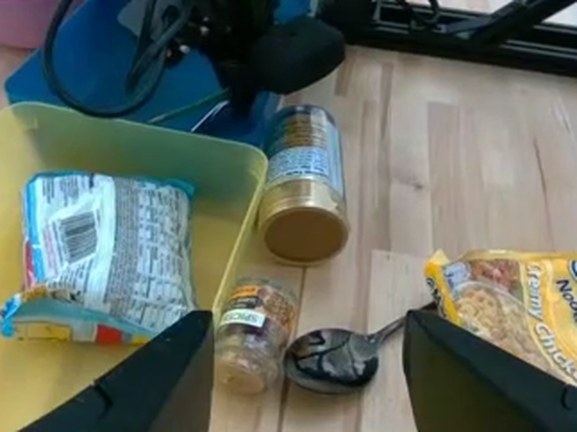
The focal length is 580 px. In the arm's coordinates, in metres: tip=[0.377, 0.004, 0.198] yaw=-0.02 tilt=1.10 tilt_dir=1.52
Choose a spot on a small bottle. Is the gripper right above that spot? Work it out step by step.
Small bottle: at (250, 331)
Going straight down, the gripper lands: below the picture
Offset right in the picture ≈ -0.005 m
Offset up in the picture ≈ 0.116 m
Picture right, in the arm's axes = (cos(yaw), sin(yaw)) = (cos(-0.02), sin(-0.02)) = (1.000, -0.020)
Picture up, in the arm's axes = (-sin(yaw), cos(yaw)) = (0.020, 1.000)
Move = offset right × picture right + offset up × picture up = -0.005 × (1.000, -0.020) + 0.116 × (0.020, 1.000) = (-0.003, 0.116) m
Target = tip + move = (0.377, 0.004) + (-0.003, 0.116) = (0.374, 0.120) m
Length of the move = √((-0.003)² + 0.116²) = 0.116 m
Lined up (within 0.02 m)? 0.116 ≥ 0.02, so no
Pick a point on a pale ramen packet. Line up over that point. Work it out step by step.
Pale ramen packet: at (109, 254)
Going straight down, the gripper lands: below the picture
Offset right in the picture ≈ -0.086 m
Offset up in the picture ≈ 0.150 m
Picture right, in the arm's axes = (cos(yaw), sin(yaw)) = (cos(-0.02), sin(-0.02)) = (1.000, -0.020)
Picture up, in the arm's axes = (-sin(yaw), cos(yaw)) = (0.020, 1.000)
Move = offset right × picture right + offset up × picture up = -0.086 × (1.000, -0.020) + 0.150 × (0.020, 1.000) = (-0.083, 0.152) m
Target = tip + move = (0.377, 0.004) + (-0.083, 0.152) = (0.294, 0.156) m
Length of the move = √((-0.083)² + 0.152²) = 0.173 m
Lined up to begin with (within 0.02 m)? 0.173 ≥ 0.02, so no
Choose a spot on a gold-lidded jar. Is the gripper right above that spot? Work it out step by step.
Gold-lidded jar: at (304, 181)
Going straight down, the gripper lands: below the picture
Offset right in the picture ≈ 0.026 m
Offset up in the picture ≈ 0.217 m
Picture right, in the arm's axes = (cos(yaw), sin(yaw)) = (cos(-0.02), sin(-0.02)) = (1.000, -0.020)
Picture up, in the arm's axes = (-sin(yaw), cos(yaw)) = (0.020, 1.000)
Move = offset right × picture right + offset up × picture up = 0.026 × (1.000, -0.020) + 0.217 × (0.020, 1.000) = (0.030, 0.216) m
Target = tip + move = (0.377, 0.004) + (0.030, 0.216) = (0.407, 0.220) m
Length of the move = √(0.030² + 0.216²) = 0.218 m
Lined up (within 0.02 m)? 0.218 ≥ 0.02, so no
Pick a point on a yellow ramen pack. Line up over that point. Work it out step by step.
Yellow ramen pack: at (568, 340)
Going straight down, the gripper lands: below the picture
Offset right in the picture ≈ 0.175 m
Offset up in the picture ≈ 0.119 m
Picture right, in the arm's axes = (cos(yaw), sin(yaw)) = (cos(-0.02), sin(-0.02)) = (1.000, -0.020)
Picture up, in the arm's axes = (-sin(yaw), cos(yaw)) = (0.020, 1.000)
Move = offset right × picture right + offset up × picture up = 0.175 × (1.000, -0.020) + 0.119 × (0.020, 1.000) = (0.177, 0.115) m
Target = tip + move = (0.377, 0.004) + (0.177, 0.115) = (0.554, 0.119) m
Length of the move = √(0.177² + 0.115²) = 0.211 m
Lined up to begin with (within 0.02 m)? 0.211 ≥ 0.02, so no
